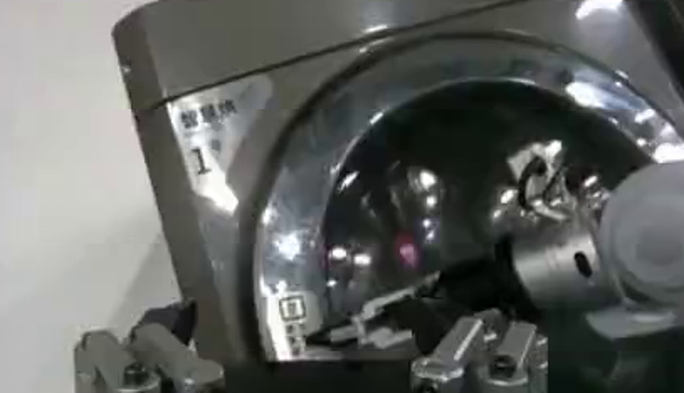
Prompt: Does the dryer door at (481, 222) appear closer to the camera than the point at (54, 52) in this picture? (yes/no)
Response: yes

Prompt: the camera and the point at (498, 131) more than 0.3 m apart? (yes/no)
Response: yes

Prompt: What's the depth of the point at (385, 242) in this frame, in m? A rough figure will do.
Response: roughly 0.67 m

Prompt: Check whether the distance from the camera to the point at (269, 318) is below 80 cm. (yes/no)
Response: yes

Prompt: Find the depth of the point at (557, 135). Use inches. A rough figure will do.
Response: roughly 28 in

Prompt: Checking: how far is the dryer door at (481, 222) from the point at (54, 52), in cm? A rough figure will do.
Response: roughly 142 cm

